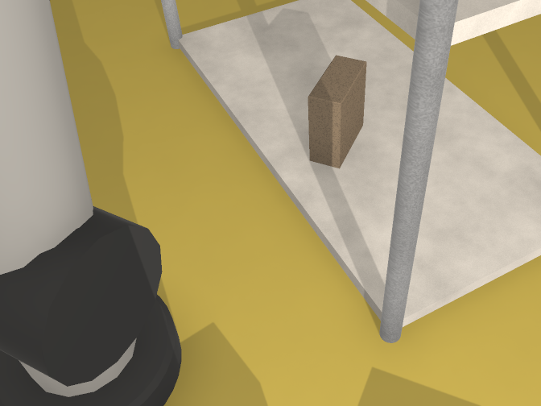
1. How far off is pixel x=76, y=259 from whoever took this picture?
Roughly 32.1 cm.
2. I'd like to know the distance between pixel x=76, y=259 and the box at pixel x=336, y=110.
Roughly 28.8 cm.
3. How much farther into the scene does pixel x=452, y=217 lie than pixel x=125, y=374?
Roughly 10.5 cm.
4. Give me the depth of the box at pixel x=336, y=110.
Roughly 53.3 cm.
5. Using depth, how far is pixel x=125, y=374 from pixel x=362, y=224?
Roughly 23.4 cm.
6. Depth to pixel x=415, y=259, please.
Roughly 50.3 cm.
